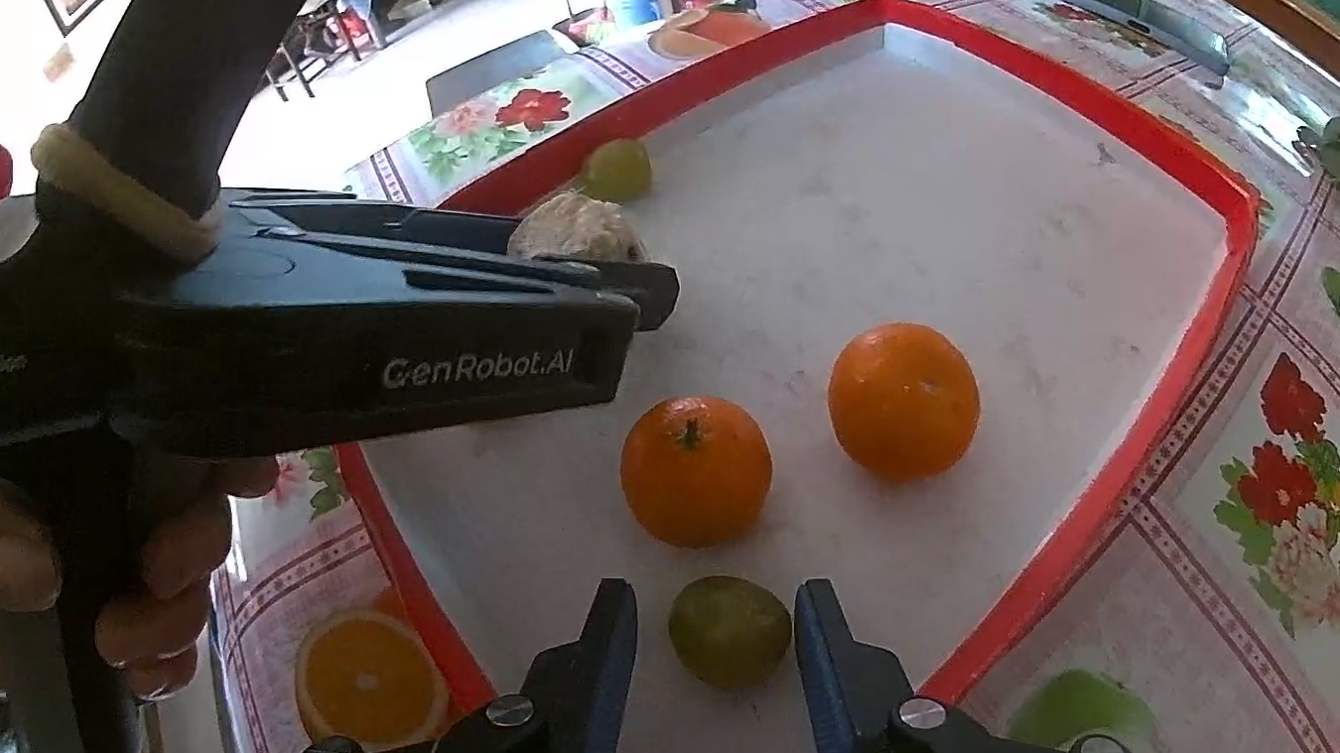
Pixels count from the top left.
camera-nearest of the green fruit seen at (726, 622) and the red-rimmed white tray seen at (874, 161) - The green fruit
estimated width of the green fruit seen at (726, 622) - 1 inch
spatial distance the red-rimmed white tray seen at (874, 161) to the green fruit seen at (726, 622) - 7 inches
